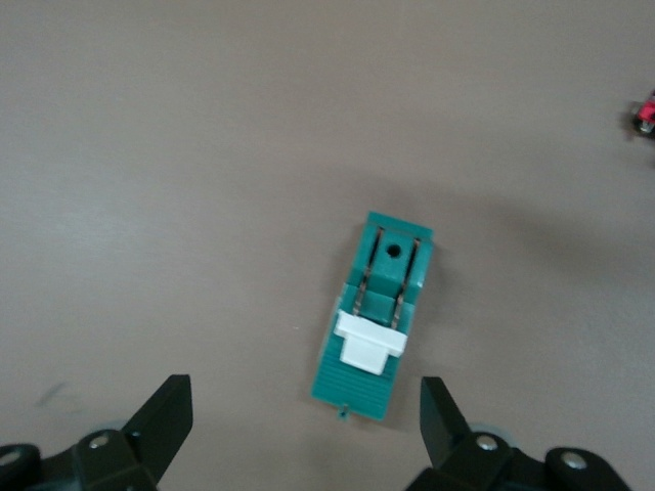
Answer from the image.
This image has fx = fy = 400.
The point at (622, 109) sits 11.9 inches from the camera.
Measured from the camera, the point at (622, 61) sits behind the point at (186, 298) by 1.9 inches.
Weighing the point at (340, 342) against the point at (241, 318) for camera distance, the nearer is the point at (340, 342).
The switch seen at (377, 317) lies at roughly 8.9 inches from the camera.
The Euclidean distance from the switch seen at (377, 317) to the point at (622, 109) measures 10.1 inches.
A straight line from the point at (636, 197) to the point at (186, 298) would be 12.8 inches long.
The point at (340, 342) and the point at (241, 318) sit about 2.9 inches from each other.
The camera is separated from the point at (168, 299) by 10.5 inches.
